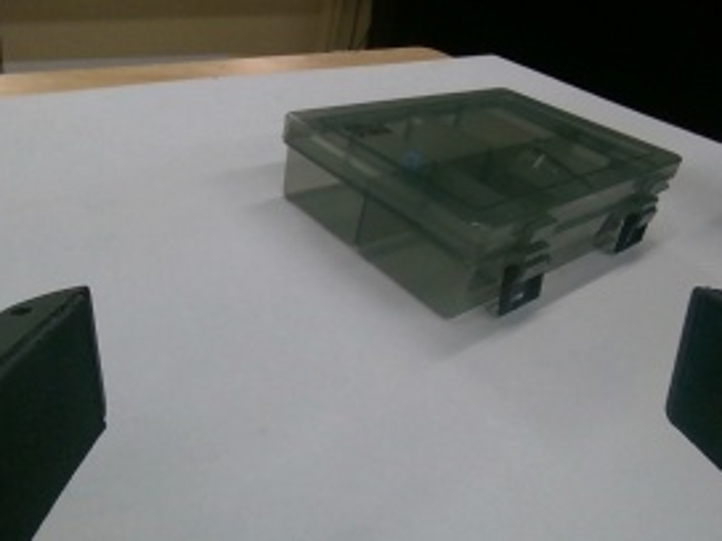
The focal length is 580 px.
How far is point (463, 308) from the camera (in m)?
0.256
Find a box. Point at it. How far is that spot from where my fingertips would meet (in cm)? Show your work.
Where the fingertips would meet: at (375, 307), depth ≈ 11.2 cm
Box: at (473, 184), depth ≈ 27.1 cm
Ahead = object depth - fingertip depth = 27.1 - 11.2 = 15.9 cm
Right of the fingertips ≈ 6.1 cm
Down from the fingertips ≈ -5.5 cm
Distance = √(ahead² + right² + down²) = √(15.9² + 6.1² + (-5.5)²) = 17.9 cm
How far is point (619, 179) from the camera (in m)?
0.298
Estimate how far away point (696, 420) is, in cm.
8.9
